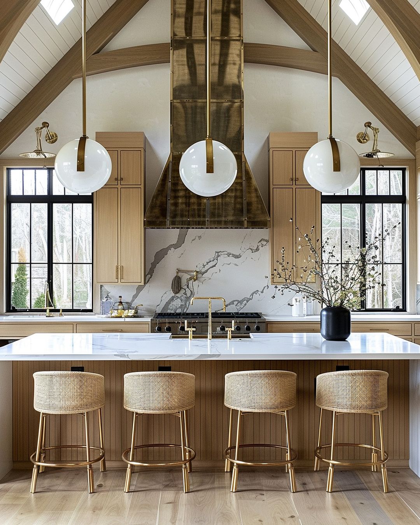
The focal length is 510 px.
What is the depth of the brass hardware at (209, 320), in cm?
356.8
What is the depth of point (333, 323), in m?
3.621
